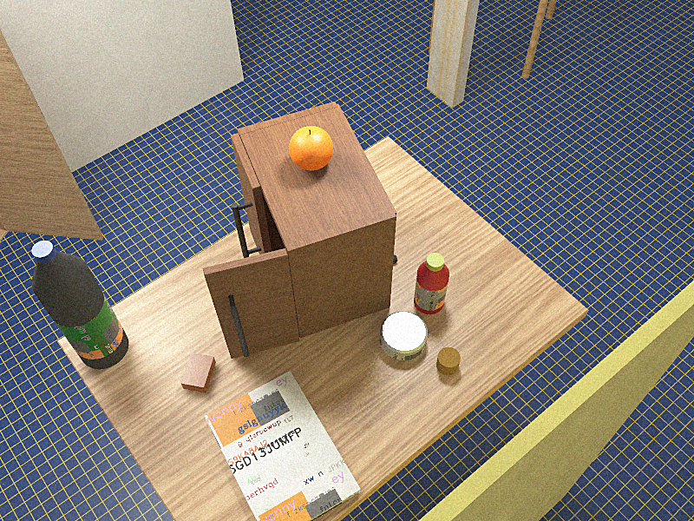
how far away is the can at (403,335) from the camera in this shot
A) 1.28 m
B) 2.20 m
C) 0.75 m
D) 0.44 m

A)

What's the camera's distance to the cylinder at (448,361)?
A) 1.25 m
B) 0.65 m
C) 0.33 m

A)

The can at (403,335) from the cylinder at (448,361), distance?
A) 0.04 m
B) 0.18 m
C) 0.02 m
D) 0.09 m

D)

I want to know how far the bottle at (431,285) is from the camera.
A) 1.26 m
B) 2.69 m
C) 1.84 m
D) 0.86 m

A)

What's the depth of point (560,178) in this frame?
A) 3.79 m
B) 2.52 m
C) 5.70 m

B)

